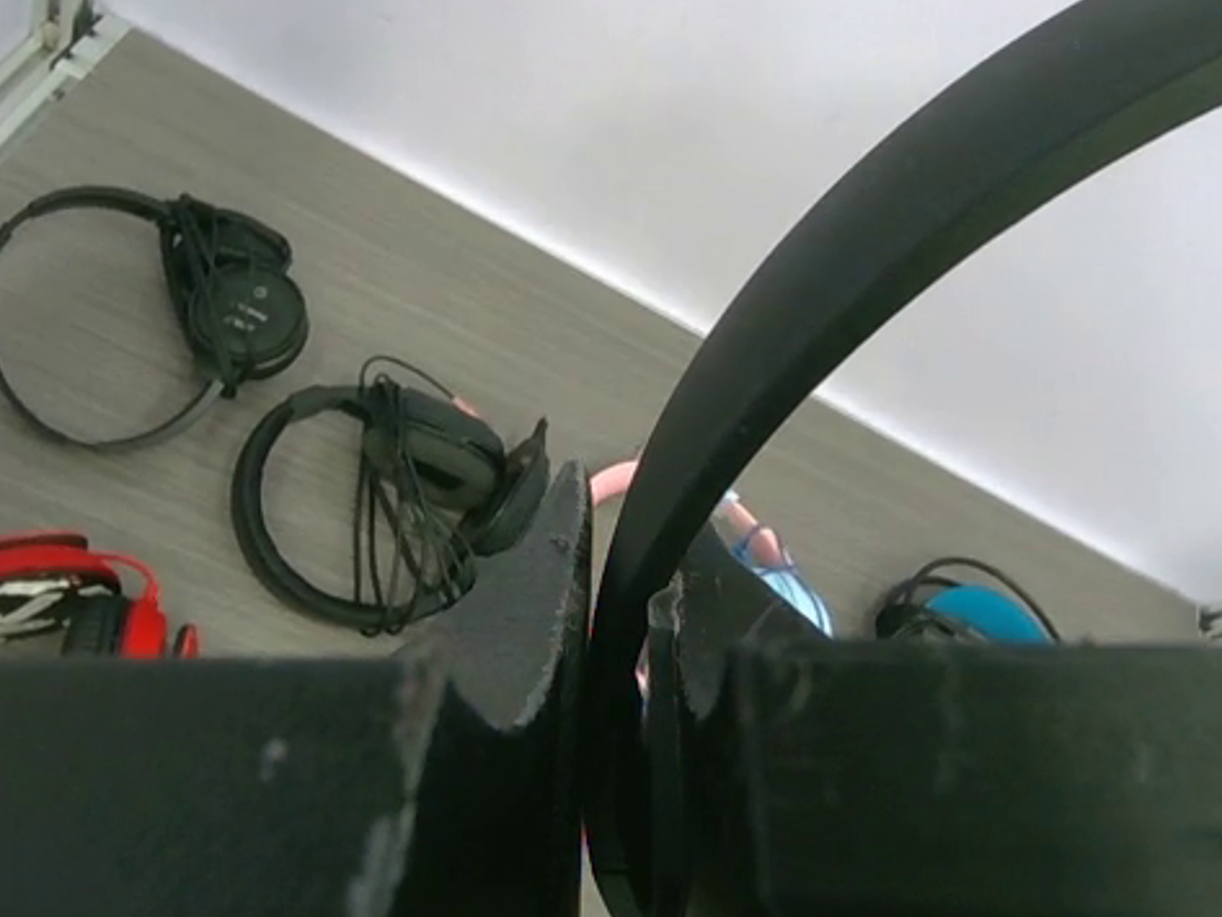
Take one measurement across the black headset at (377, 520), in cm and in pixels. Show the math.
Physical size ≈ 14.2 cm
Endpoints: (346, 624), (416, 392)
Size in the image = √((416 - 346)² + (624 - 392)²) = 242 px
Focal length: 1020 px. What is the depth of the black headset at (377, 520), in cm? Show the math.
Distance = focal length × physical size / size in the image = 1020 × 14.2 / 242 = 59.9 cm
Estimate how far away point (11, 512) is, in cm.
53.8
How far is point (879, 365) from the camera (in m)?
0.871
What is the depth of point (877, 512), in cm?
86.8
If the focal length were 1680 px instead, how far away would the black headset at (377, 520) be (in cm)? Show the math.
Distance = focal length × physical size / size in the image = 1680 × 14.2 / 242 = 98.6 cm
